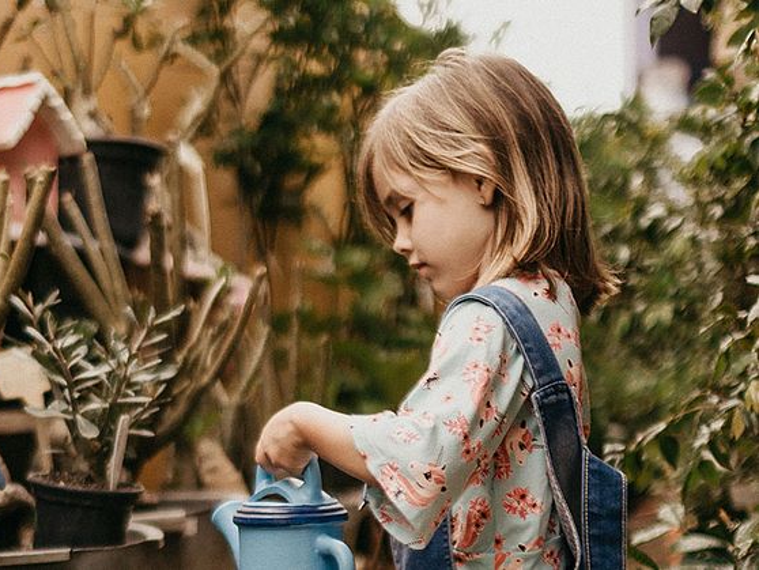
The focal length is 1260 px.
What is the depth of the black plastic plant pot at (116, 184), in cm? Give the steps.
Edges: (122, 138), (122, 250)
Real size: about 30.2 cm
Size in pixels = 250 - 138 = 112 px
Distance = focal length * real size / size in pixels = 1260 * 30.2 / 112 = 339.8 cm
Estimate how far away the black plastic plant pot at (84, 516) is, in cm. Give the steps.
Edges: (27, 483), (140, 497)
Real size: about 22.4 cm
Size in pixels = sqrt((140 - 27)^2 + (497 - 483)^2) = 114 px
Distance = focal length * real size / size in pixels = 1260 * 22.4 / 114 = 247.6 cm
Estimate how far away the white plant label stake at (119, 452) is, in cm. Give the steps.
Edges: (123, 414), (111, 490)
Real size: about 15.2 cm
Size in pixels = sqrt((123 - 111)^2 + (490 - 414)^2) = 77 px
Distance = focal length * real size / size in pixels = 1260 * 15.2 / 77 = 248.7 cm
